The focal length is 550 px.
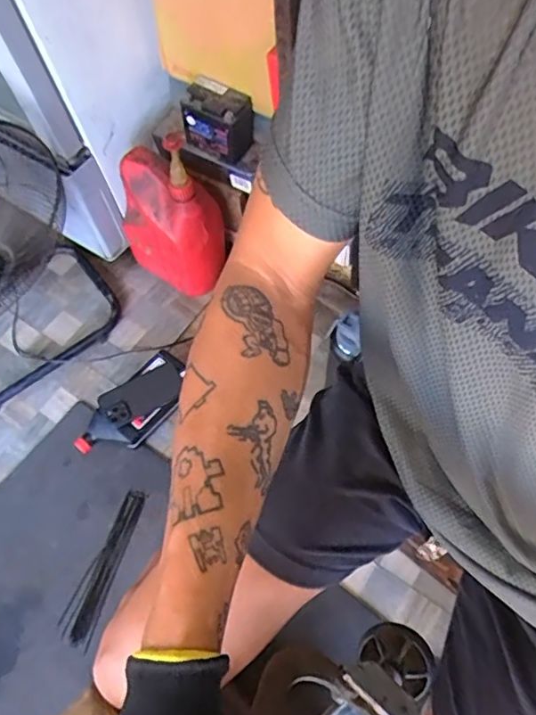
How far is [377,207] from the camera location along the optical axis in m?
0.305

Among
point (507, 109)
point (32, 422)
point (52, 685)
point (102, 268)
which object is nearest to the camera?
point (507, 109)

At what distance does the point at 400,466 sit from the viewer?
0.486 m

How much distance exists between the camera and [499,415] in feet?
1.143

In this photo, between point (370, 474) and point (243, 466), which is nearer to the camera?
point (243, 466)

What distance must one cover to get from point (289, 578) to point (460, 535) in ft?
0.525

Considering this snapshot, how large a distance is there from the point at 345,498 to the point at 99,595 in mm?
681

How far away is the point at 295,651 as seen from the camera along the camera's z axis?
35.3 cm

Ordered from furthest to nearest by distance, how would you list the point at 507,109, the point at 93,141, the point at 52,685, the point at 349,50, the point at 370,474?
1. the point at 93,141
2. the point at 52,685
3. the point at 370,474
4. the point at 349,50
5. the point at 507,109

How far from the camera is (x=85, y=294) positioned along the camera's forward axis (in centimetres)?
131.1

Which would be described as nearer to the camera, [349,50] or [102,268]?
[349,50]

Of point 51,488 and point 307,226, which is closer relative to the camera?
point 307,226

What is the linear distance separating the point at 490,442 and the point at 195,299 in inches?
38.18

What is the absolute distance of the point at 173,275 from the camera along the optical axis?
119.7cm

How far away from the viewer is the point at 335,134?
29.4 cm

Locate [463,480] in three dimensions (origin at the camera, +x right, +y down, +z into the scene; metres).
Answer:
(0.157, 0.098, 0.438)

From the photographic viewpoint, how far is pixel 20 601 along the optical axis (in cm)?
99.7

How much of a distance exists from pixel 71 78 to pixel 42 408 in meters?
0.634

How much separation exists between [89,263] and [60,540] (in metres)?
0.607

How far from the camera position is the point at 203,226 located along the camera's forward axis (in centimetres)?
106.8

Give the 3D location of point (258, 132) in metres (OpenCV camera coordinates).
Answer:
(-0.018, -0.430, 1.076)

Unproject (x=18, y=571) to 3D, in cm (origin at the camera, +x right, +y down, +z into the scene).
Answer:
(-46.0, 39.5, 102.0)

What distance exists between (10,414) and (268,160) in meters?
1.034
